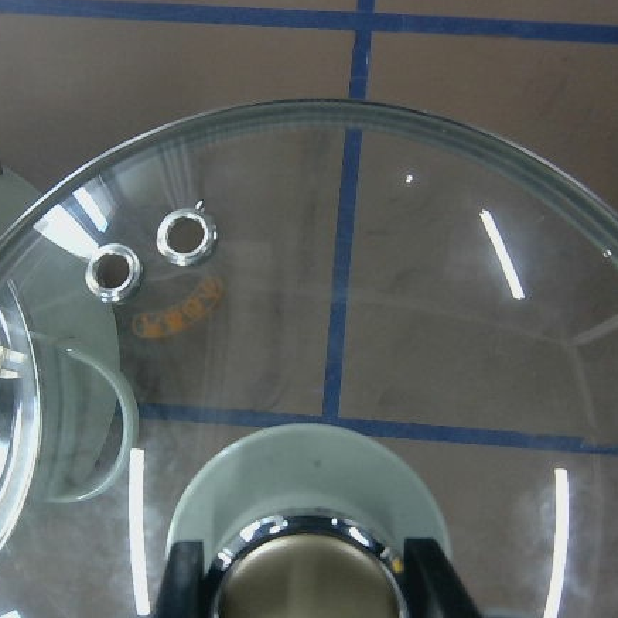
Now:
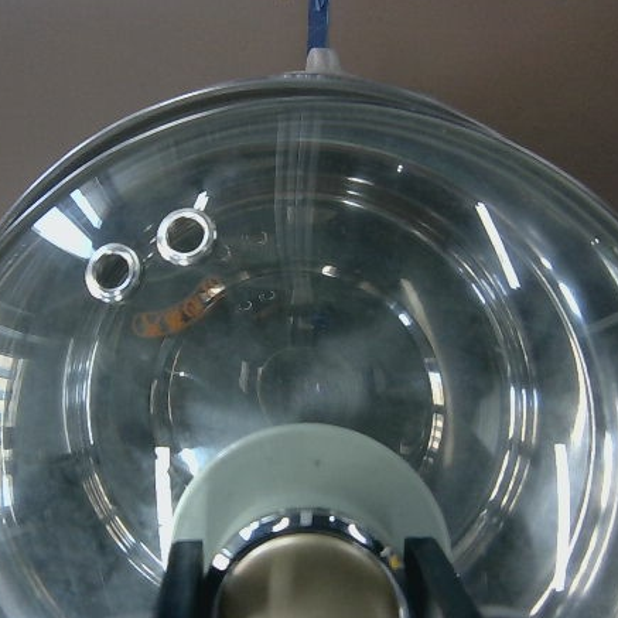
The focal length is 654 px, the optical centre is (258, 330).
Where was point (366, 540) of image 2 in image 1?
moved
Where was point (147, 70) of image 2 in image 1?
out of view
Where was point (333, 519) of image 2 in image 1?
moved
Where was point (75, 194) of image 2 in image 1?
moved
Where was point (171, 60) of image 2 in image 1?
out of view
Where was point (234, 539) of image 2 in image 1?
moved
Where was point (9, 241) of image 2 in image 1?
moved
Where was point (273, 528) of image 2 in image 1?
moved
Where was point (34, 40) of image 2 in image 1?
out of view
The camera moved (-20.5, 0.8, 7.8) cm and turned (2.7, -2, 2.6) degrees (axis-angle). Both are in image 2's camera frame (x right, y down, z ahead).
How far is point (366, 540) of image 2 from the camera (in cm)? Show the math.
Same point in image 1: it moved, so can't triangulate
Depth ≈ 13.5 cm
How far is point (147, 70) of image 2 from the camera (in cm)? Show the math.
Same point in image 1: out of view, so can't triangulate
Depth ≈ 33.2 cm
